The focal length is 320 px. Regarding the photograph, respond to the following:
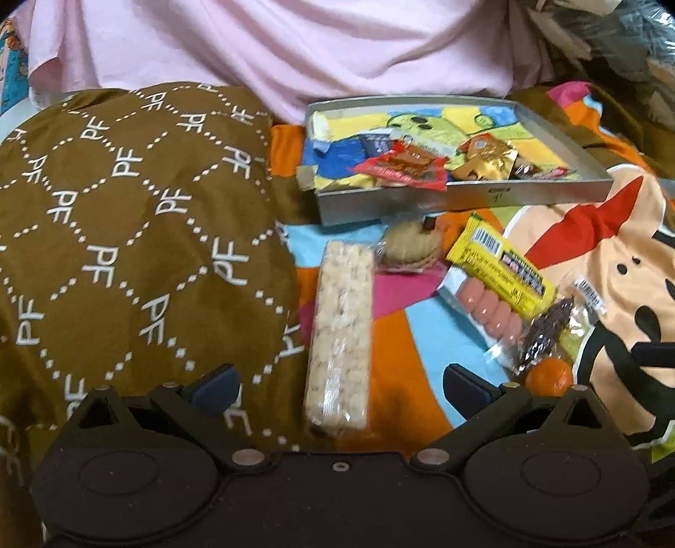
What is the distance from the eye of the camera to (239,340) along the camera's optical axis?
175 mm

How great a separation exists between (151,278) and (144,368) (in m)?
0.063

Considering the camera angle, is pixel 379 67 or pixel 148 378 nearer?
pixel 148 378

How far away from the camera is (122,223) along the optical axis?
0.637 ft

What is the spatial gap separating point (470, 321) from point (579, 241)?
0.167 meters

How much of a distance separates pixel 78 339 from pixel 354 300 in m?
0.179

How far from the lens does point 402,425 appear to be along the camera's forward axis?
0.175 m

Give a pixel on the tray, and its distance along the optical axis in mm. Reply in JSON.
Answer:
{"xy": [464, 198], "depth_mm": 259}

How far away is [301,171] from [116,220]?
15.5 centimetres

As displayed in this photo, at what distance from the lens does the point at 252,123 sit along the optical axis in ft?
0.984

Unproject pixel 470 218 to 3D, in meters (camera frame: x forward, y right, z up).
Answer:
(0.245, 0.109, 0.061)

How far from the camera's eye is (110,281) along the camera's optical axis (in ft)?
0.569

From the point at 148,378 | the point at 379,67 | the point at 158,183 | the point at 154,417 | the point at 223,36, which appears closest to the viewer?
the point at 154,417

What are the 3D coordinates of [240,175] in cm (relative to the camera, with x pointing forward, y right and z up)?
(23.7, -8.2, 9.4)

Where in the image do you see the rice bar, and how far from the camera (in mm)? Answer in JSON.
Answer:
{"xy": [340, 333], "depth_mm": 179}

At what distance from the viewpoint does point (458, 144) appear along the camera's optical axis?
13.96 inches

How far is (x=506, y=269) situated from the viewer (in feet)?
0.742

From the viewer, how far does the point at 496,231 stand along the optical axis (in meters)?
0.238
